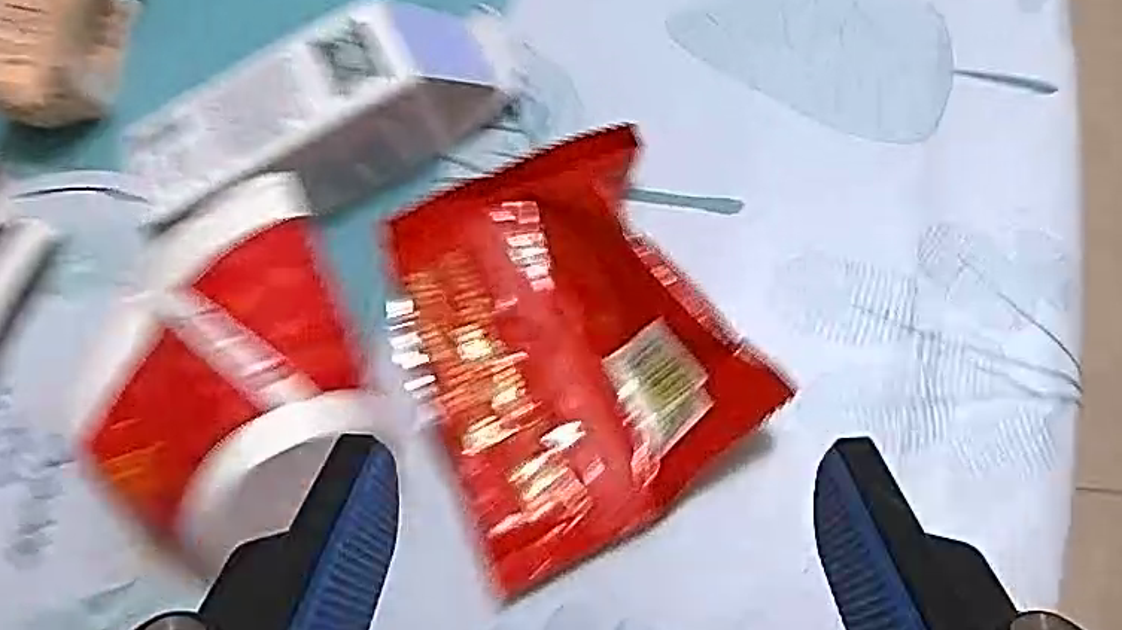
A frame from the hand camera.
To fit around the packet @ column 583, row 382, the fingers should spread 7.1 cm.
The estimate for the length of the packet @ column 583, row 382 is 9.9 cm.
In this image, the depth of the packet @ column 583, row 382 is roughly 22.2 cm.
